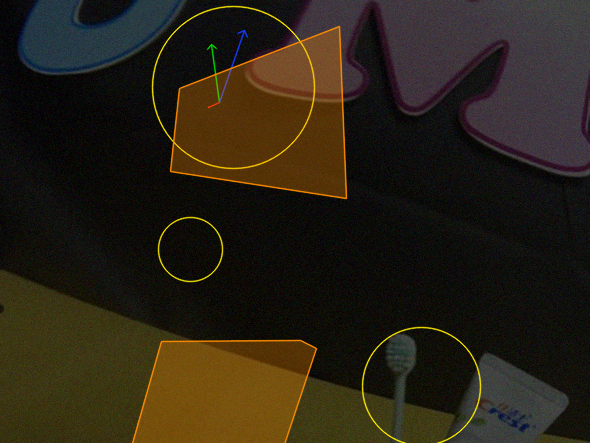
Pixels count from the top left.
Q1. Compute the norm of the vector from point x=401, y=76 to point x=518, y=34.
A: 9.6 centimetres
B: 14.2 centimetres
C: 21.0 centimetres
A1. B

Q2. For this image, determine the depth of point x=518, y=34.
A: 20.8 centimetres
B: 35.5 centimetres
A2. B

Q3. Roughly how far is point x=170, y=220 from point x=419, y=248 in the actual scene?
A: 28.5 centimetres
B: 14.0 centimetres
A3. A

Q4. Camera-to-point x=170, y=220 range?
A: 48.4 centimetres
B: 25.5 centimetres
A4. A

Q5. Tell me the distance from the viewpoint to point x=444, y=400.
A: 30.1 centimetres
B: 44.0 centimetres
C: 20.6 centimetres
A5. B

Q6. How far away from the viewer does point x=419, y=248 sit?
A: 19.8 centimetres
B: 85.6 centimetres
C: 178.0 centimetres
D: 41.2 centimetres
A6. D

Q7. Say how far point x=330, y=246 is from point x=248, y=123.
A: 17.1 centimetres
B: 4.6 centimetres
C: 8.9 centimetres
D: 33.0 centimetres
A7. A

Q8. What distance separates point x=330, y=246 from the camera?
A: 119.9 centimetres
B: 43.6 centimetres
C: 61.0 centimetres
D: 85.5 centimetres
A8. B

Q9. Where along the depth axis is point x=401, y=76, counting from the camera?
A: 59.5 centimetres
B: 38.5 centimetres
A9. B

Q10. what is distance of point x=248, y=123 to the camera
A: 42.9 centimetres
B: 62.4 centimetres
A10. A

